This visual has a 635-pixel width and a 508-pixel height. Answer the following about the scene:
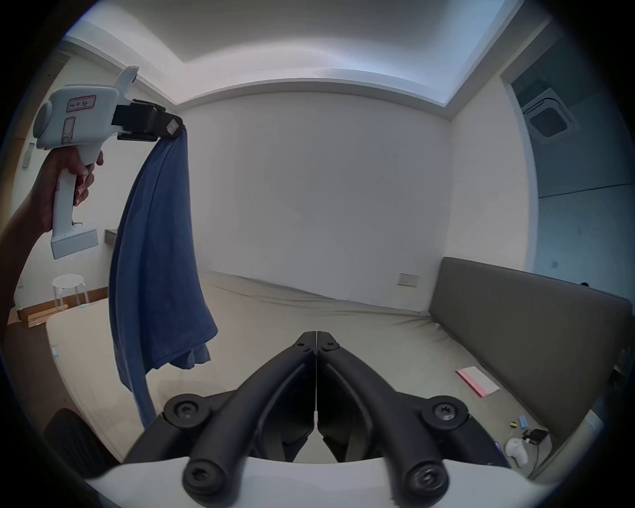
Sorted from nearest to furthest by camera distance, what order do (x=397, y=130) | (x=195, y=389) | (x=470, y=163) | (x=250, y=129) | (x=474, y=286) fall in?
(x=195, y=389)
(x=474, y=286)
(x=470, y=163)
(x=397, y=130)
(x=250, y=129)

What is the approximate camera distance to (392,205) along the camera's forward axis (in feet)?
4.537

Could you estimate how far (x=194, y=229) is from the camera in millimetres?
1580

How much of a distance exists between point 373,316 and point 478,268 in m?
0.758

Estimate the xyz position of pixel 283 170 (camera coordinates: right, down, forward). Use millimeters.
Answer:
(-281, -699, 1452)

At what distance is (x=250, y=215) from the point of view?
1.510 metres

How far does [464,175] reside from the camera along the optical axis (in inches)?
44.41

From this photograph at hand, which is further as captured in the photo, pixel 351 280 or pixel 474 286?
pixel 351 280

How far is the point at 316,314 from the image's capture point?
1.124m

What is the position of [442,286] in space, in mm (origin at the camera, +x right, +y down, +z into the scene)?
(963, 249, 1232)

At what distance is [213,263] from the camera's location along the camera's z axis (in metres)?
1.581

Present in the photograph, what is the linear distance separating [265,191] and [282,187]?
0.157 m

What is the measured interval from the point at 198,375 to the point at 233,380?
0.115 meters

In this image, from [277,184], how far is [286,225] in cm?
36.2

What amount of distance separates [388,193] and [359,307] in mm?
916

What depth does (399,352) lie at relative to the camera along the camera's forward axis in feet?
2.558

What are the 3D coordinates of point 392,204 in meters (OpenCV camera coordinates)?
(0.596, -0.392, 1.382)

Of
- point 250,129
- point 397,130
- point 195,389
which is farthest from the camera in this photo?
point 250,129

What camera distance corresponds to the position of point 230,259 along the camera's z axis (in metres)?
1.556

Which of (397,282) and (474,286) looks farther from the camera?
(397,282)

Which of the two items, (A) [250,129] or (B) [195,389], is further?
(A) [250,129]

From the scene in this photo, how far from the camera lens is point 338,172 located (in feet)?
4.619

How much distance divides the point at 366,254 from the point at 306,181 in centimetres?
75.9
